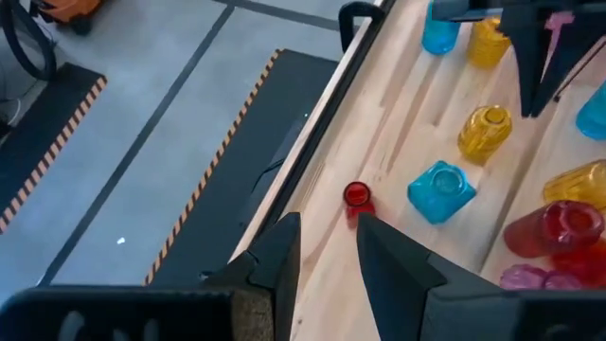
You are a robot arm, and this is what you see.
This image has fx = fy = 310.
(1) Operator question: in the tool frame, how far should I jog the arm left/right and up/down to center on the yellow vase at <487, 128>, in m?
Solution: To line the gripper up with the yellow vase at <487, 128> in its own frame, it should move 0.248m to the right and 0.032m down.
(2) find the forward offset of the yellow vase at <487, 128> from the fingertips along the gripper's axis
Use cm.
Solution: About 33.3cm, forward only.
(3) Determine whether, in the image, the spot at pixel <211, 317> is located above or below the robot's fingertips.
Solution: The spot at pixel <211, 317> appears below the robot's fingertips in the image.
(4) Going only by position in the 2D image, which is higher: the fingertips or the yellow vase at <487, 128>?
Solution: In the 2D image, the yellow vase at <487, 128> appears higher than the fingertips.
